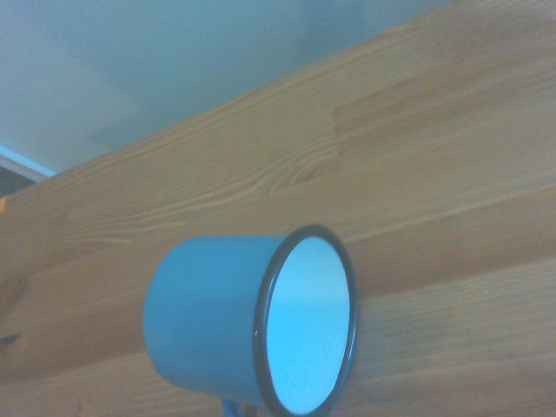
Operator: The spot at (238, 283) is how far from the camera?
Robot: about 0.236 m
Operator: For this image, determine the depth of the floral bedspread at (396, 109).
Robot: I don't see the floral bedspread anywhere in the frame.
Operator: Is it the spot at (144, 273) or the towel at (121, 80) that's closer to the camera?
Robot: I'd need a view that shows the towel, and this one doesn't.
